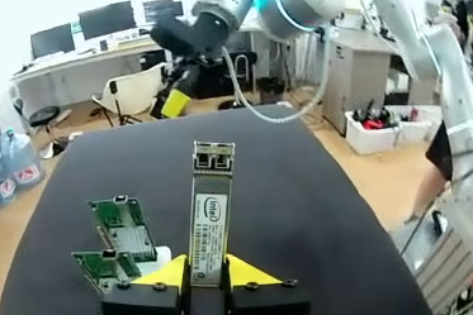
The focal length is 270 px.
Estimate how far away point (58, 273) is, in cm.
37.2
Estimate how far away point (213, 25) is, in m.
0.395
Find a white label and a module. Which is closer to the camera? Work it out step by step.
White label: pixel (208, 247), depth ≈ 12.3 cm
Module: pixel (121, 220), depth ≈ 30.8 cm
Compare the depths: 12.3 < 30.8
Closer to the camera: white label
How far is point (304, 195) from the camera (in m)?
0.478
